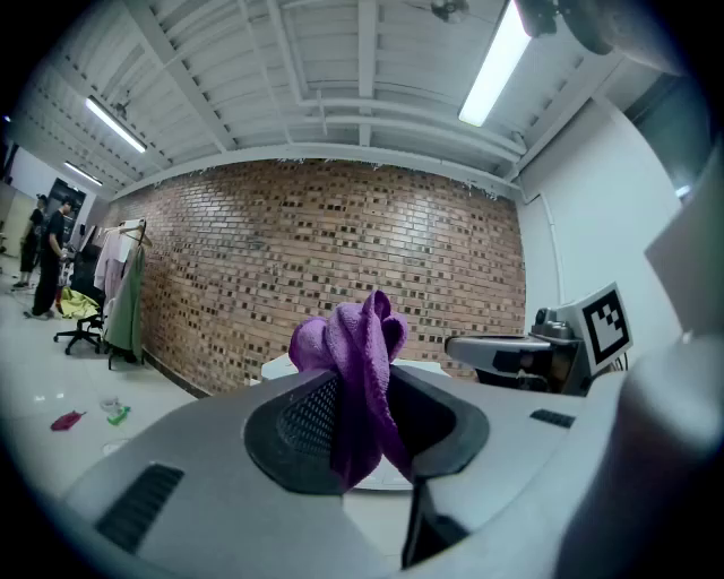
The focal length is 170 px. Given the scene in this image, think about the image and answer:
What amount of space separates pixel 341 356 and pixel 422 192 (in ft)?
5.219

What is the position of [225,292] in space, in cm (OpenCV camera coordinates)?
(-115.1, 5.4, 120.5)

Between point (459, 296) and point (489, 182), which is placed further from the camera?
point (489, 182)

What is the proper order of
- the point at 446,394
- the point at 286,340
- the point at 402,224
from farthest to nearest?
the point at 402,224, the point at 286,340, the point at 446,394

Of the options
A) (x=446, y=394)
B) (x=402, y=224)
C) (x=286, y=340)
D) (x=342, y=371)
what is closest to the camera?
(x=446, y=394)

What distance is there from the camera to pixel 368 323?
4.01 inches

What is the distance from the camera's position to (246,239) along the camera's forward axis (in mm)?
1268

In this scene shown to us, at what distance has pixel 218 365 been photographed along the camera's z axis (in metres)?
1.115

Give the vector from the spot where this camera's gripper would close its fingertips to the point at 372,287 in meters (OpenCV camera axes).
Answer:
(0.061, -0.040, 1.097)

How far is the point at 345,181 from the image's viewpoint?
1342mm

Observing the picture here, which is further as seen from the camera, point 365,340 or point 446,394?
point 365,340

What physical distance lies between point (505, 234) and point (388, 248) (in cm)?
115.5

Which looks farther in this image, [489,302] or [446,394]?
[489,302]

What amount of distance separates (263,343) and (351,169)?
64.78 inches

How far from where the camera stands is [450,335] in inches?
45.64

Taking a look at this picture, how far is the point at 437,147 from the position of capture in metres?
1.422

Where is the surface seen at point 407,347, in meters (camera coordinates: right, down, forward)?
(0.317, 0.439, 1.147)

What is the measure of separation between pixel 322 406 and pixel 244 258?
1534mm

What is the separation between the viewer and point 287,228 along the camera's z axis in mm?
1275

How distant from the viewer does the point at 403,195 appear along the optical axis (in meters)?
1.323

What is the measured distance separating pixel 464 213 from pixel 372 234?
85.8 cm

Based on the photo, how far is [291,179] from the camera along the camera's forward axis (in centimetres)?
135.0

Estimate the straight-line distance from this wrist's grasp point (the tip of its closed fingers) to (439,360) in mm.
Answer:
1262

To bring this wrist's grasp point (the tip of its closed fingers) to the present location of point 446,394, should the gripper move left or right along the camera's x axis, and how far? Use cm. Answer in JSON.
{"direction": "right", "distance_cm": 3.0}

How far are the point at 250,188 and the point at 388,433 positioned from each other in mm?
1971

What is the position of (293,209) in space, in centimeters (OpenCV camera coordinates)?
(-58.1, -63.8, 130.1)

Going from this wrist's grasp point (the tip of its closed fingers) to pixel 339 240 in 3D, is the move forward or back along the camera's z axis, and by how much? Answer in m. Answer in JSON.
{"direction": "forward", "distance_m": 1.149}
